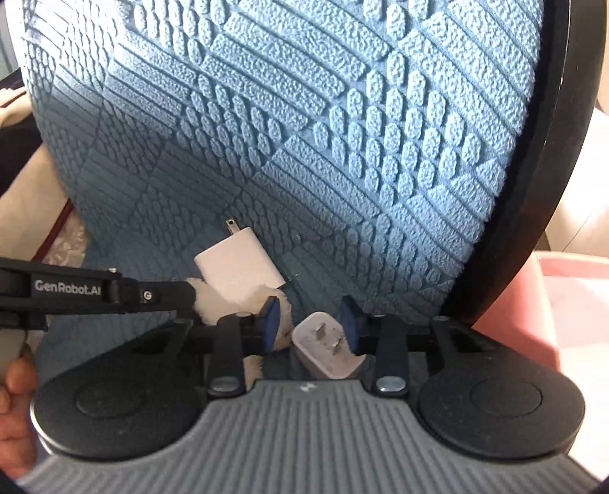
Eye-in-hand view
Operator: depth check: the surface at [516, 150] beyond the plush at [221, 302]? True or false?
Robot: False
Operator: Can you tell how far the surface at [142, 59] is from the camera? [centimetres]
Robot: Around 11.1 centimetres
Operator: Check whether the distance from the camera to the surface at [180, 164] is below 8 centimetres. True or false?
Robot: False
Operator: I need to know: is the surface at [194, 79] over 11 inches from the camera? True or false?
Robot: False
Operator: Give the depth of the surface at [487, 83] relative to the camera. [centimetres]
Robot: Around 7.6 centimetres
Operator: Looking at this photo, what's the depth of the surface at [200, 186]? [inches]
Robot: Around 7.0 inches
